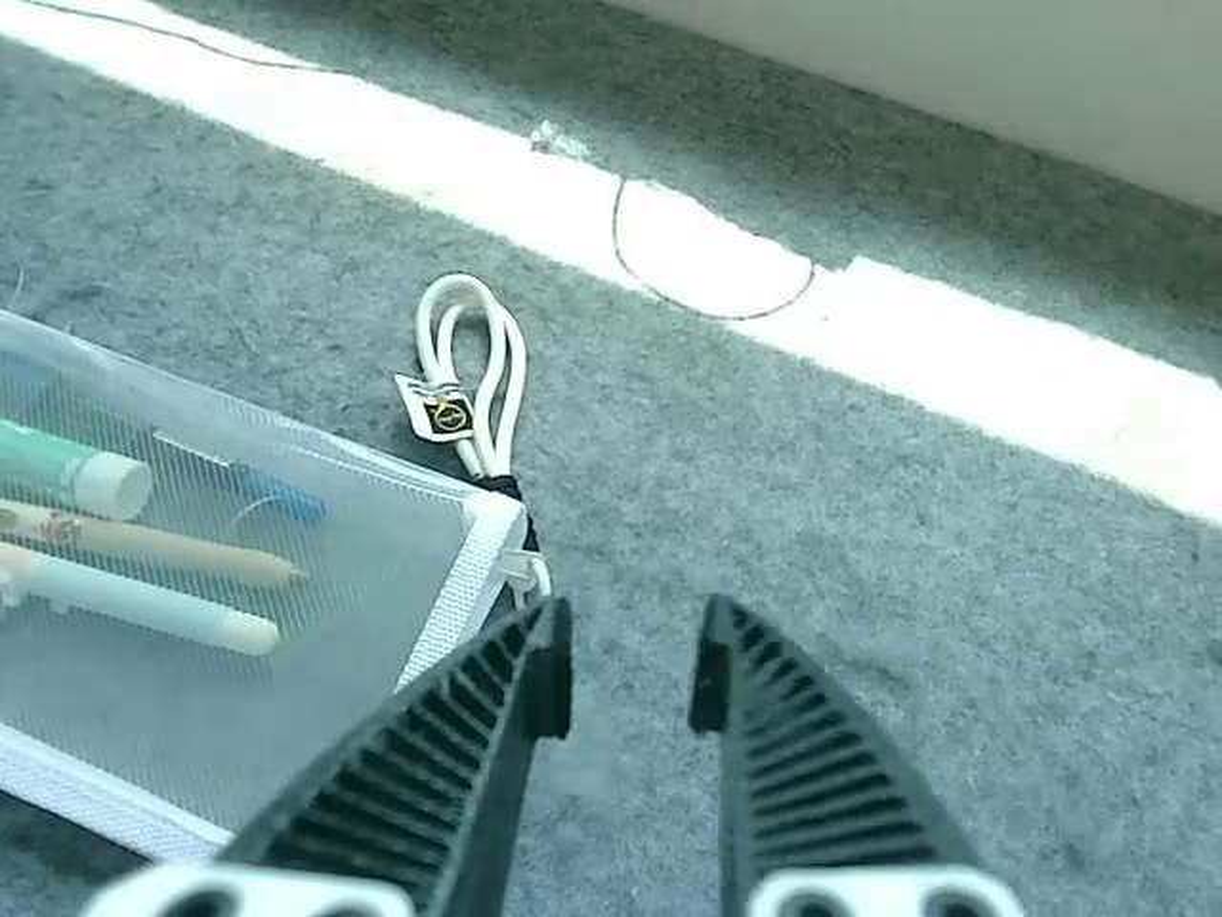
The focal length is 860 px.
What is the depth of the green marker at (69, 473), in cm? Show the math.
Actual size ≈ 2.0 cm
Endpoints: (60, 506), (79, 444)
Apparent size = √((79 - 60)² + (506 - 444)²) = 65 px
Depth = focal length × actual size / apparent size = 860 × 2.0 / 65 = 26.5 cm
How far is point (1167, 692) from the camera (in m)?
0.305
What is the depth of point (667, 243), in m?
0.385
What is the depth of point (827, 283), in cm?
38.8
